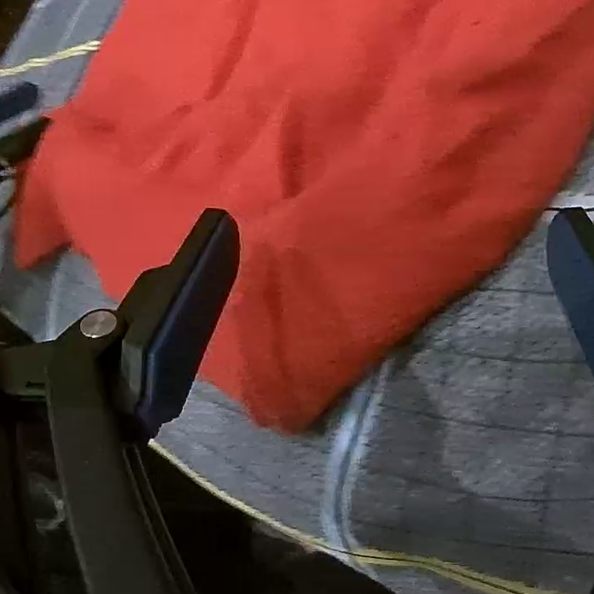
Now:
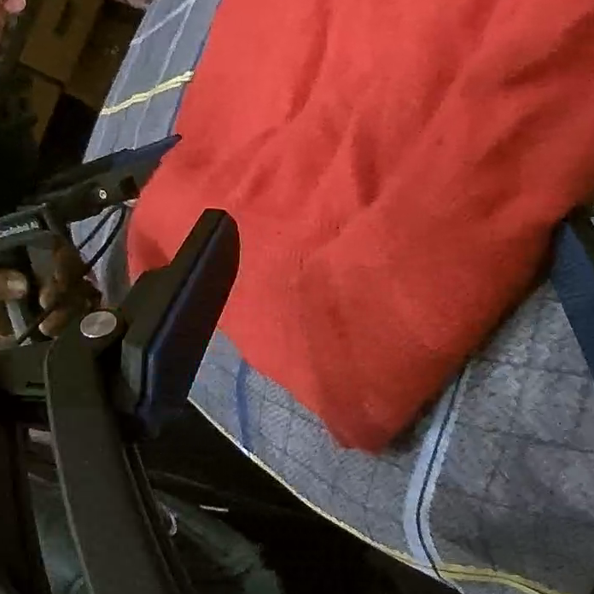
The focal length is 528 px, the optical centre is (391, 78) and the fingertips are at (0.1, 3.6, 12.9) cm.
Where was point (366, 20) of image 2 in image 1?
[297, 11]
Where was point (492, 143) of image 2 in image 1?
[454, 145]
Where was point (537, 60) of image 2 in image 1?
[494, 72]
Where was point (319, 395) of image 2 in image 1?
[244, 378]
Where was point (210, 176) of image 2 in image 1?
[120, 146]
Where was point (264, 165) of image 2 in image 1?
[180, 141]
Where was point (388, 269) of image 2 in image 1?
[329, 256]
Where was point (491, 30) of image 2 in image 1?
[431, 35]
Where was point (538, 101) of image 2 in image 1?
[496, 110]
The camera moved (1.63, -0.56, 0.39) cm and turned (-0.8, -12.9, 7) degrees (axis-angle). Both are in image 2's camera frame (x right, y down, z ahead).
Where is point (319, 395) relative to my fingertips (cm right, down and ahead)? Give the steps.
Match in image 1: (244, 378)
Lens distortion: too large to triangulate
Depth by eye ≈ 12.7 cm
Right of the camera ≈ -2.0 cm
Down from the camera ≈ 8.8 cm
From the fingertips = (right, down, depth) − fingertips = (-2.0, 8.8, 12.7) − (0.1, 3.6, 12.9) = (-2.1, 5.2, -0.2) cm
Between the fingers? no
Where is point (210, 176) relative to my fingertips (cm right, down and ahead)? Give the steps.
Match in image 1: (120, 146)
Lens distortion: too large to triangulate
Depth by eye ≈ 24.0 cm
Right of the camera ≈ -8.7 cm
Down from the camera ≈ 4.7 cm
From the fingertips = (right, down, depth) − fingertips = (-8.7, 4.7, 24.0) − (0.1, 3.6, 12.9) = (-8.8, 1.1, 11.1) cm
Between the fingers? no
